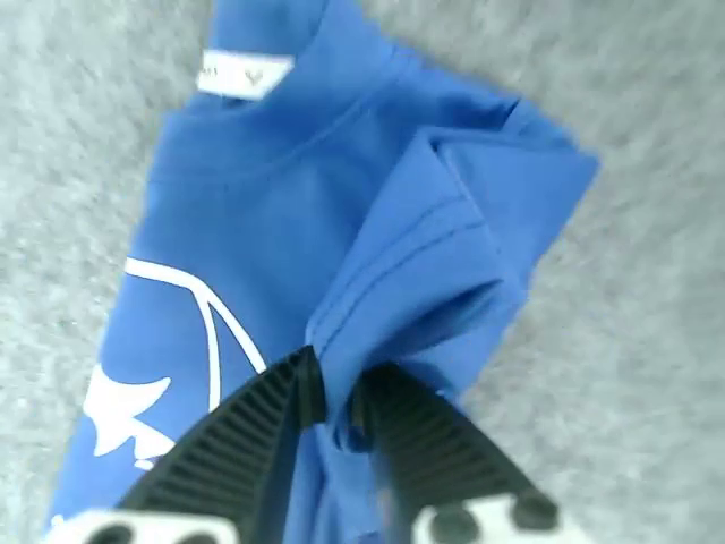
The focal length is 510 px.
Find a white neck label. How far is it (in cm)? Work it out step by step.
Position in the image: (245, 75)
Edges: (242, 99), (246, 54)
Apparent size = √((246 − 242)² + (99 − 54)²) = 45 px
Physical size ≈ 1.3 cm
Depth = focal length × physical size / apparent size = 510 × 1.3 / 45 = 14.7 cm
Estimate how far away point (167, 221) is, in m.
0.160
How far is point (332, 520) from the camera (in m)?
0.155
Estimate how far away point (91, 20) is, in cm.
17.8
